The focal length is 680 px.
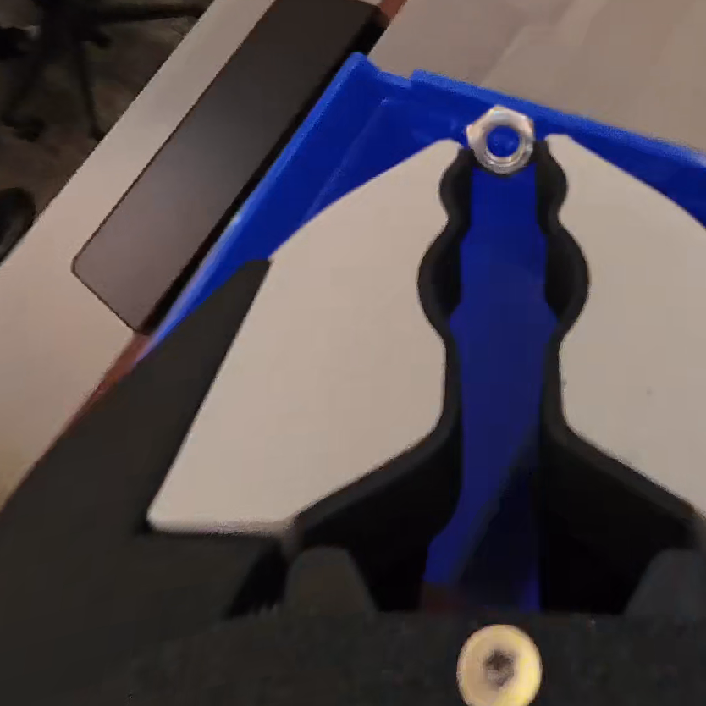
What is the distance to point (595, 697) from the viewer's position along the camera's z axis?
0.052 metres

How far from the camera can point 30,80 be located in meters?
1.931

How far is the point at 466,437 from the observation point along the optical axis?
0.317 metres

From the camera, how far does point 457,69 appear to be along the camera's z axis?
376 mm

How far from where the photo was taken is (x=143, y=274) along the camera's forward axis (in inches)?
18.49

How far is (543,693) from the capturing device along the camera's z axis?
53mm

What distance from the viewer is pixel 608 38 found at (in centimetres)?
32.4

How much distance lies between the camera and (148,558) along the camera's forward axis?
7.1 cm
